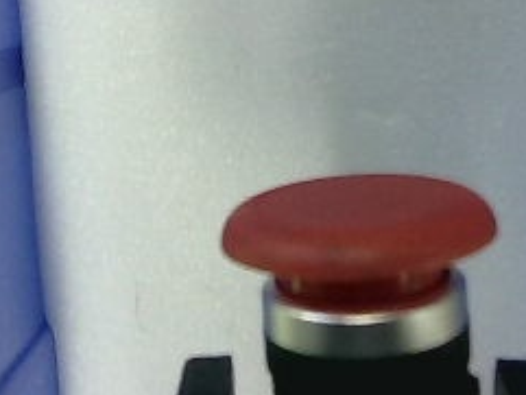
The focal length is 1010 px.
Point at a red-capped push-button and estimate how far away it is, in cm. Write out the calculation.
Location: (348, 243)
Edge pixels: (223, 243), (487, 243)
Size in pixels = 487 − 223 = 264 px
Physical size ≈ 3.7 cm
Depth = focal length × physical size ÷ size in pixels = 1010 × 3.7 ÷ 264 = 14.2 cm
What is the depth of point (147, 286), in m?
0.295
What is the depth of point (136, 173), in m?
0.291
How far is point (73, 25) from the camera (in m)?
0.287
